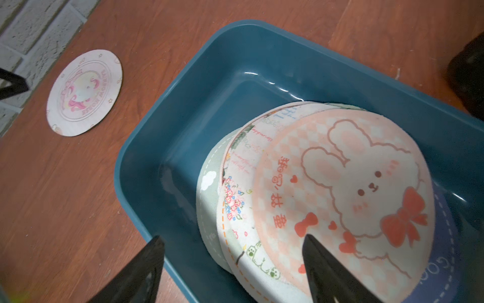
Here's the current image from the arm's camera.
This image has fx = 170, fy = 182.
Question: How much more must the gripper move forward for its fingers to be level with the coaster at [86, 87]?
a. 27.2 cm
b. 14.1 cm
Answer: a

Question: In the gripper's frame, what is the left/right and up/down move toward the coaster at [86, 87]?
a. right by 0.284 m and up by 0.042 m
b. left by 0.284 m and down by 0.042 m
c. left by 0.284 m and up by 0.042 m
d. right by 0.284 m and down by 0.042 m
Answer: c

